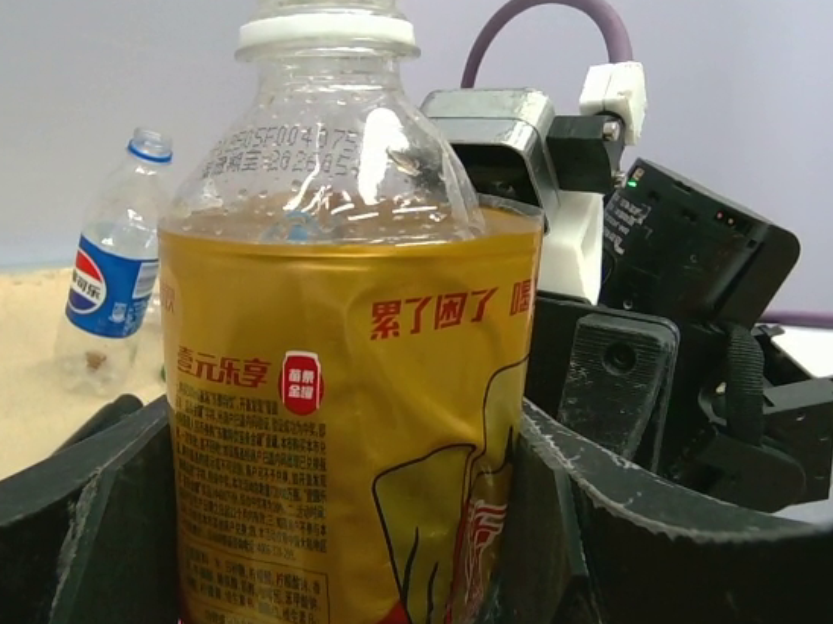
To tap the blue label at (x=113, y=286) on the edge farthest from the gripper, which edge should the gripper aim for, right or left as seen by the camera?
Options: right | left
left
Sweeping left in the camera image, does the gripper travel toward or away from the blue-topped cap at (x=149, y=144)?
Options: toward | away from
toward
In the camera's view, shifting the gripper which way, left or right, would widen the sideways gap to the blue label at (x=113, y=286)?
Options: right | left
right
